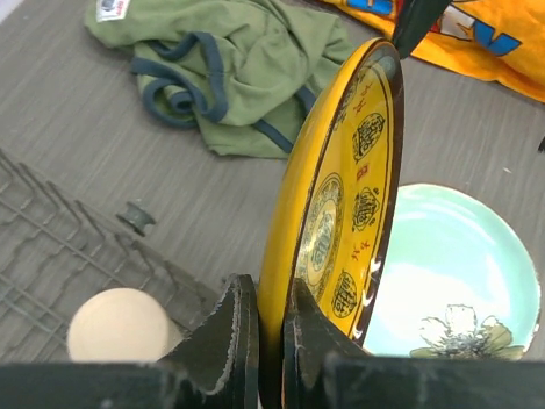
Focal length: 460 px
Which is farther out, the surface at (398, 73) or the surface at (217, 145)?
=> the surface at (217, 145)
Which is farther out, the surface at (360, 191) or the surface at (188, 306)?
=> the surface at (188, 306)
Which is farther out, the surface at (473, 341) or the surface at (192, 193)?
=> the surface at (192, 193)
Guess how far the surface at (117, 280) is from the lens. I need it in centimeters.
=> 42.5 cm
